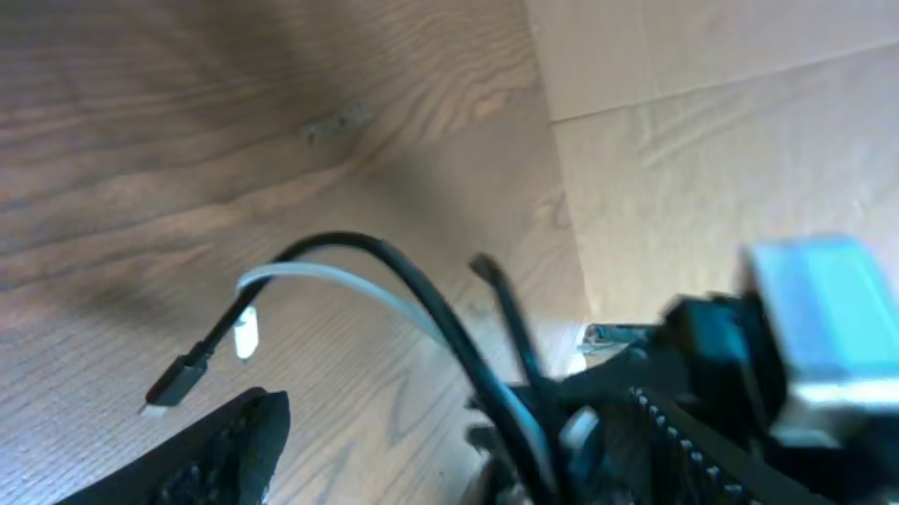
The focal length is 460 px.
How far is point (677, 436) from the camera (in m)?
0.075
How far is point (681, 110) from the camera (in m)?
0.690
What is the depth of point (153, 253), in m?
0.239
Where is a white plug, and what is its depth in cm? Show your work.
Location: (247, 324)
Opposite edges: (245, 310), (245, 359)
Size in pixels = 359 - 310 = 49 px
Actual size: about 3.0 cm
Distance from the camera = focal length * actual size / size in pixels = 460 * 3.0 / 49 = 28.2 cm
